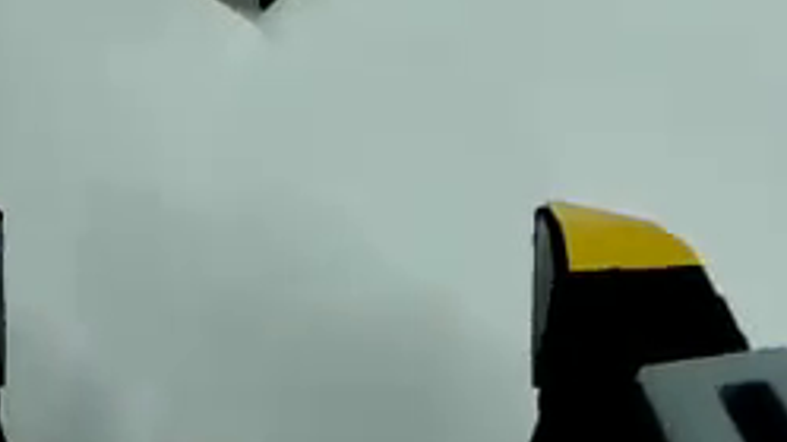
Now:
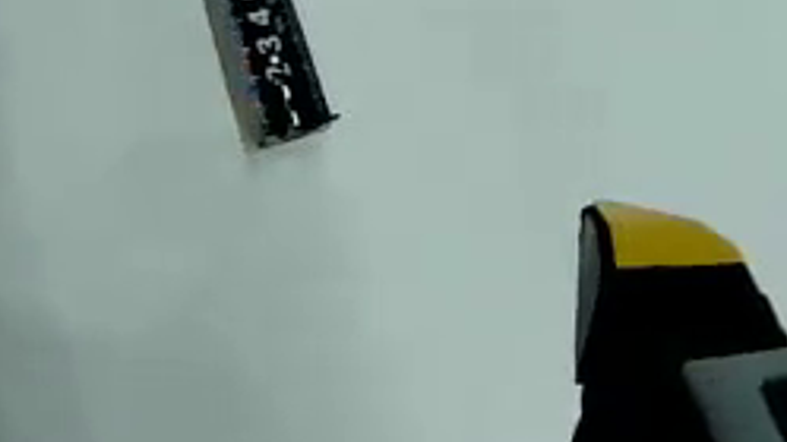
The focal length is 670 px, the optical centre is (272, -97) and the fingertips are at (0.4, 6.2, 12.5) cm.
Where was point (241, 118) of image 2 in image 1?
[220, 2]
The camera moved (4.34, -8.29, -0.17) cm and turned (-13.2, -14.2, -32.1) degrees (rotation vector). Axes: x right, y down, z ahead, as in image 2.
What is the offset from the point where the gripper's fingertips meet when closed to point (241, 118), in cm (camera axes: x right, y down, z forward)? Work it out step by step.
In image 1: (220, 2)
Lens distortion: small
With the camera's turn undone = (220, 2) rotated by (13.2, 14.2, 32.1) degrees = (377, -143)
Disparity in y = -143 - 118 = -261 px
Pixels from centre = -143 - (-97) = -46 px
Depth = (focal length * move down - pixels from centre * move ahead) / disparity = (670 * (-8.29) - (-46) * (-0.17)) / (-261) = (-5554.3 - 7.82) / (-261) = -5562.12 / (-261) = 21.3 cm
Right of the camera ≈ -1.0 cm
Down from the camera ≈ 7.1 cm
Offset = (right, down, depth) - fingertips = (-1.0, 7.1, 21.3) - (0.4, 6.2, 12.5) = (-1.4, 0.9, 8.8) cm
Between the fingers? no
